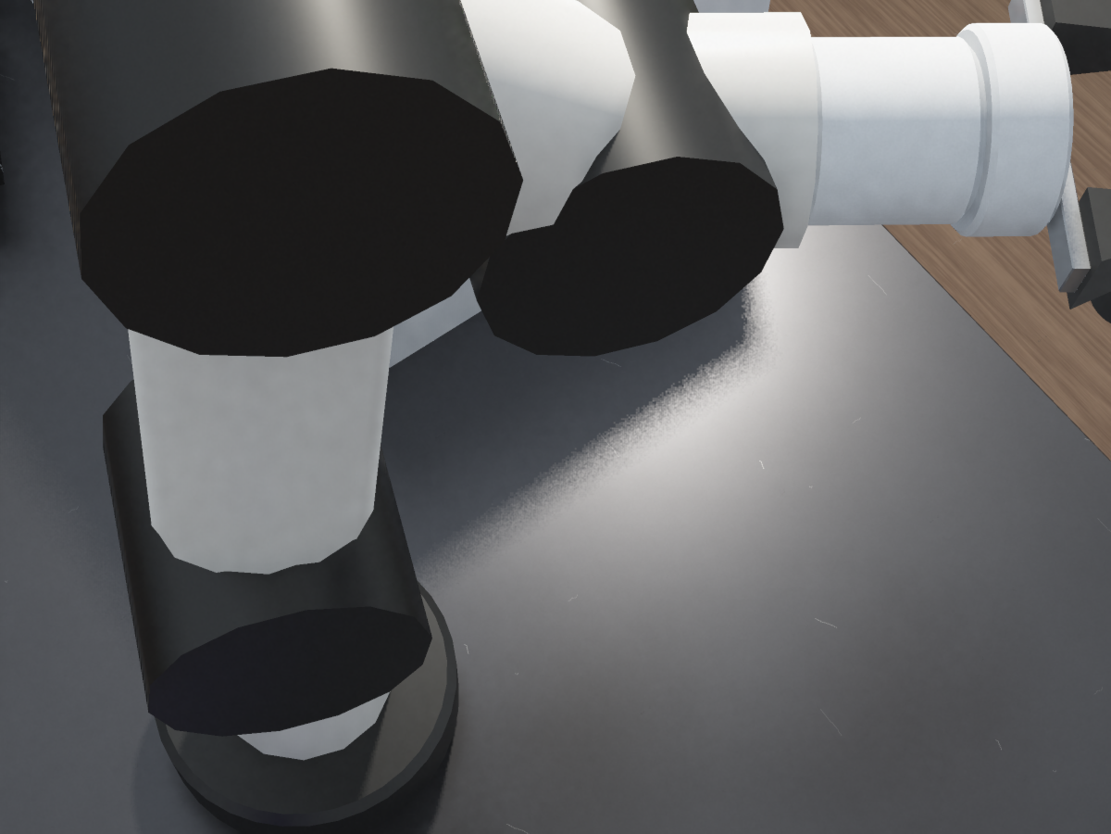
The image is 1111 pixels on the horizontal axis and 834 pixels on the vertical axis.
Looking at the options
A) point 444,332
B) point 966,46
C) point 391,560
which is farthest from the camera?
point 444,332

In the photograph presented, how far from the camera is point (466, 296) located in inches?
32.94

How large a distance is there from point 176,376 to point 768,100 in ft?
0.649

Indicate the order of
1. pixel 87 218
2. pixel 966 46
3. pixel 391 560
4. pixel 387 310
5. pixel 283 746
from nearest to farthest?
pixel 87 218 < pixel 387 310 < pixel 966 46 < pixel 391 560 < pixel 283 746

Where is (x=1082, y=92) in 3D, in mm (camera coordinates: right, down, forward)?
(618, -381, 1948)

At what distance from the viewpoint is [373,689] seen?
612 mm

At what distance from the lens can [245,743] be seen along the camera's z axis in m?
0.703

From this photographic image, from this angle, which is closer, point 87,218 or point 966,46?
point 87,218

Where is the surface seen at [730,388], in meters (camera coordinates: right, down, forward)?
(0.088, -0.014, 0.836)

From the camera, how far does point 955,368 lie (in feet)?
2.770

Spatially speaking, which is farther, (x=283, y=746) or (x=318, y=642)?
(x=283, y=746)

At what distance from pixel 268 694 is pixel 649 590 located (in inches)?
9.48

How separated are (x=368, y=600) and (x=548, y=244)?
0.454 ft

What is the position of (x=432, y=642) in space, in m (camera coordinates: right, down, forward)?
(-0.054, 0.099, 0.727)

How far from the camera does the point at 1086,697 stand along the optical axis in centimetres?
75.6

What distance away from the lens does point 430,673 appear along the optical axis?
0.720m

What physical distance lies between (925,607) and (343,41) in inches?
20.36

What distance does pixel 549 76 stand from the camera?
44.7 cm

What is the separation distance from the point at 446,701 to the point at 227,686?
16.0 cm

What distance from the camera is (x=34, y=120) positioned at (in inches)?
36.10

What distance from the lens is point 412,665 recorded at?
603 mm

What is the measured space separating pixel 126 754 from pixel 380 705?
0.400ft

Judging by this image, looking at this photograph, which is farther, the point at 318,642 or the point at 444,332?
the point at 444,332
